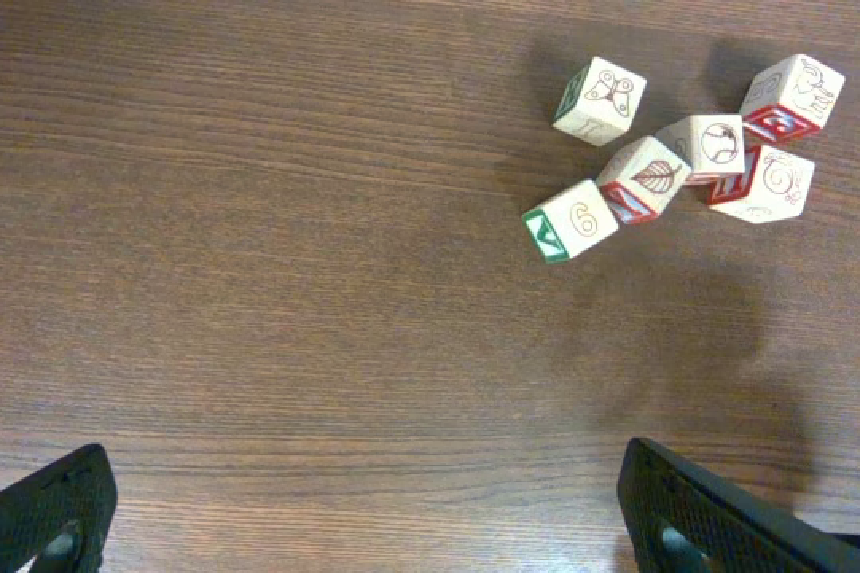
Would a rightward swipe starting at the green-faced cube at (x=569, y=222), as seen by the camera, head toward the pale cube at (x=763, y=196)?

yes

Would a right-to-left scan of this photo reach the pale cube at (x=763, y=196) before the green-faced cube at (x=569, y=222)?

yes

